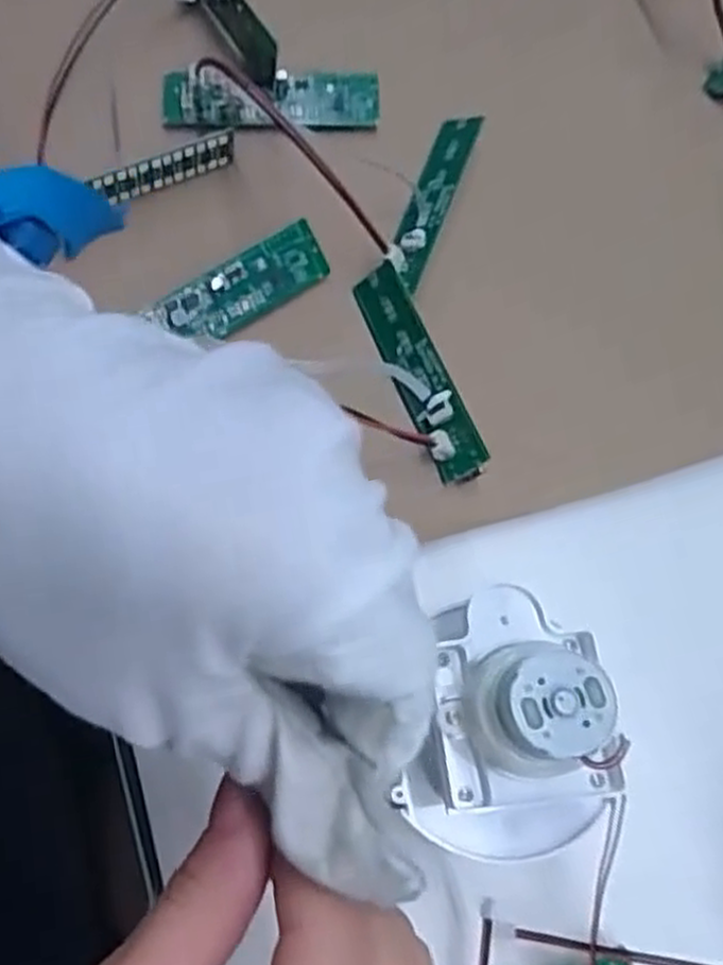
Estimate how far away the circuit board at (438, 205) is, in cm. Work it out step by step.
Edge pixels: (480, 115), (408, 291)
True size ~ 7.1 cm
Size in the image = sqrt((480 - 408)**2 + (291 - 115)**2) = 190 px
Focal length ~ 810 px
Depth = focal length * true size / size in the image = 810 * 7.1 / 190 = 30.3 cm
